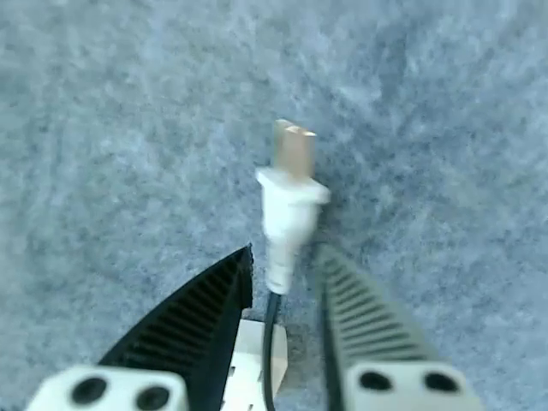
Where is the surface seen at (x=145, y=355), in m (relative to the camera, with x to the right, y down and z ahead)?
(-0.029, 0.032, 0.085)

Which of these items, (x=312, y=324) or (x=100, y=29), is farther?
(x=312, y=324)

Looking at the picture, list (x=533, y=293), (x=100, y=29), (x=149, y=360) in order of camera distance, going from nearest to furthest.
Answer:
(x=149, y=360), (x=100, y=29), (x=533, y=293)

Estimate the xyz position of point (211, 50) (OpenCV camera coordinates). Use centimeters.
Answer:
(-2.0, -4.8, 11.9)

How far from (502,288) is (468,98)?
0.078 metres

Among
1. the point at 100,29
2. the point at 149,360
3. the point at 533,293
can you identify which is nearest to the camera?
the point at 149,360

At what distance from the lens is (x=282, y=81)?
0.400 ft

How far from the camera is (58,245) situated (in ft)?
0.499

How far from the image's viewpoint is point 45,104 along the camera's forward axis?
0.421 feet

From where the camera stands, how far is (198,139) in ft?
0.429

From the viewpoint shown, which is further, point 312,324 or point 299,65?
point 312,324

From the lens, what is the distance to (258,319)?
165mm

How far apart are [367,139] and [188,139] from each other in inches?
2.37

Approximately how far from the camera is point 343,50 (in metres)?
0.118

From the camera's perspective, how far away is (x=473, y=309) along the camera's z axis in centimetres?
15.7

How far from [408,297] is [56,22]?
156 mm

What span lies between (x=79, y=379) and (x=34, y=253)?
101mm

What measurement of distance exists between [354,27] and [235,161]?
0.183ft

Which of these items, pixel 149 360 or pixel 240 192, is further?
pixel 240 192

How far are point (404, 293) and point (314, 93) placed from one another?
3.41 inches

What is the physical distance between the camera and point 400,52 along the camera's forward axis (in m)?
0.117

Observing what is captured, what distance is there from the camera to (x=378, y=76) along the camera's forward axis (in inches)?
4.74

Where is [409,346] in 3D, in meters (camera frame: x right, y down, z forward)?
(0.029, 0.030, 0.085)
